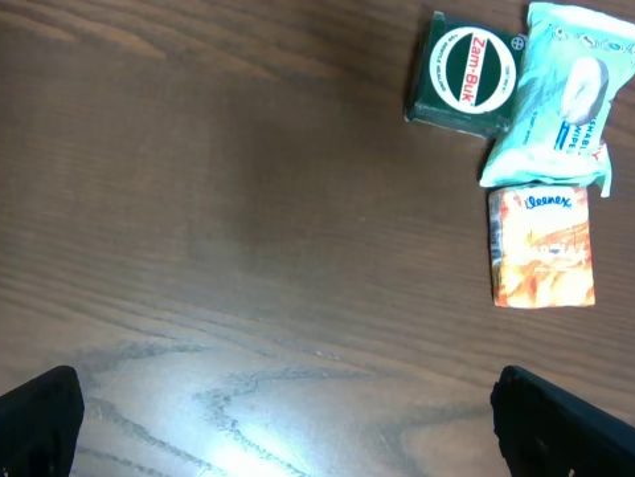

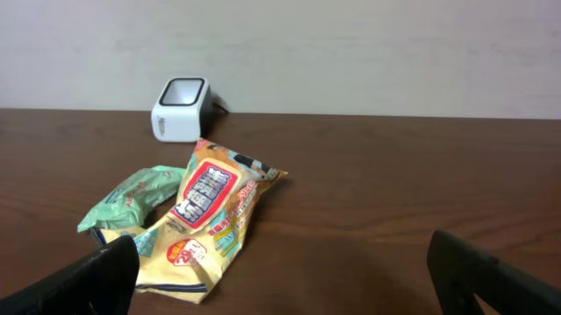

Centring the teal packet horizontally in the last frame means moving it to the right.
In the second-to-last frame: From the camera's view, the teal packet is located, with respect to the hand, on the right.
